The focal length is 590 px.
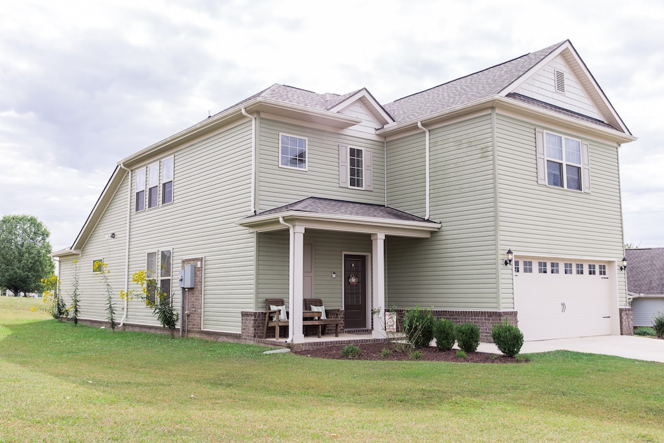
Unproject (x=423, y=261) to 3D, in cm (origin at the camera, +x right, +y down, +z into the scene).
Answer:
(242, 105, 1566)

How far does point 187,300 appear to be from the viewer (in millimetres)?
16562

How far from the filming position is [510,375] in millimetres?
9266

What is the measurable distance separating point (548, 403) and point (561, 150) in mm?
10033

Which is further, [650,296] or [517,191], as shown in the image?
[650,296]

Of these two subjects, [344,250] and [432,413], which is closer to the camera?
[432,413]

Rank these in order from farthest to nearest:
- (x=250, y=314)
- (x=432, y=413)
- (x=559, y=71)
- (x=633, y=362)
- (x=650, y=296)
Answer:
(x=650, y=296)
(x=559, y=71)
(x=250, y=314)
(x=633, y=362)
(x=432, y=413)

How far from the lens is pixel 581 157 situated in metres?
16.4

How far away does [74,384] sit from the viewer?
8.17 meters

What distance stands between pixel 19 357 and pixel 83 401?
5623mm

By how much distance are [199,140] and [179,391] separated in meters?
10.1

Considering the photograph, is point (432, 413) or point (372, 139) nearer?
point (432, 413)

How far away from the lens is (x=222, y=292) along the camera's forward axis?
15.2 metres

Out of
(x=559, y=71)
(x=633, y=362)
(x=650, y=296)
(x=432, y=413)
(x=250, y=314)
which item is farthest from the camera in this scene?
(x=650, y=296)

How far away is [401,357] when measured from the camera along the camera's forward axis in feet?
38.3

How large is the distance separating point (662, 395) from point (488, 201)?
22.5 ft

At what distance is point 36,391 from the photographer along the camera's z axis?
7449mm

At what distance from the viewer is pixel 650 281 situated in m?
26.5

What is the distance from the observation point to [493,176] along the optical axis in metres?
14.2

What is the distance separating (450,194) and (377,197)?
2.46 metres

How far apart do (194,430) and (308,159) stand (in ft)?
34.4

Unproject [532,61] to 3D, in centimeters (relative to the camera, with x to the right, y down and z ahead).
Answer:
(546, -434, 1602)

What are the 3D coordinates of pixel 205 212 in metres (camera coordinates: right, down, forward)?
(-3.49, -0.25, 16.28)
